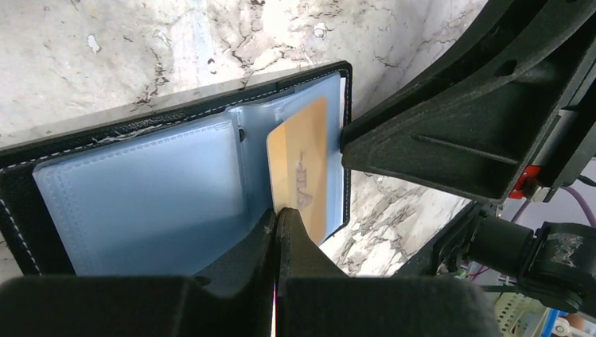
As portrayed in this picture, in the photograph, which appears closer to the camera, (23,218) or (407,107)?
(23,218)

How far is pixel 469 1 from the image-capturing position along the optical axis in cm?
26.5

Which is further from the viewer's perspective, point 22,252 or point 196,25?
point 196,25

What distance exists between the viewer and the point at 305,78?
16.2 centimetres

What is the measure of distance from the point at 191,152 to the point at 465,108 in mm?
121

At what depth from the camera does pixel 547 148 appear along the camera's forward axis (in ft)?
0.516

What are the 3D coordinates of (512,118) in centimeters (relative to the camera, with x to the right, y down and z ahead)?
(9.8, -2.3, 15.7)

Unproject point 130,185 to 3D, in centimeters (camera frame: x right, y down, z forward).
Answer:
(-5.4, 0.6, 11.0)

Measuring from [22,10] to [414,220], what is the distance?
298 millimetres

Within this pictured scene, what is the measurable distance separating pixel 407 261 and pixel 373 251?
8.1 centimetres

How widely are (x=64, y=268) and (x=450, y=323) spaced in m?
0.115

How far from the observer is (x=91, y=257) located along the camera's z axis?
0.108 metres

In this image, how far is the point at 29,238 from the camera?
0.098m

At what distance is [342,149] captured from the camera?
189 millimetres

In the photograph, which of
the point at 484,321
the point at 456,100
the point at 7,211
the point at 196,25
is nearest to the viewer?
the point at 484,321

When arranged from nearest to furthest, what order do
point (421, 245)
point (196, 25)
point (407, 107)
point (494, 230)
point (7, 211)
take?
point (7, 211)
point (196, 25)
point (407, 107)
point (421, 245)
point (494, 230)

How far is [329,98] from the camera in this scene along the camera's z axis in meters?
0.172

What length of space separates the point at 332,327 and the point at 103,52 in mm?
108

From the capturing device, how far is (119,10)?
0.104m

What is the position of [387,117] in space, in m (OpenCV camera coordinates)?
(0.046, -0.026, 0.178)

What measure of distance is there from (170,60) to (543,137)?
15.9 centimetres

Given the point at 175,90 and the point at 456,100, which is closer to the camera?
the point at 175,90

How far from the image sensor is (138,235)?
0.381 feet
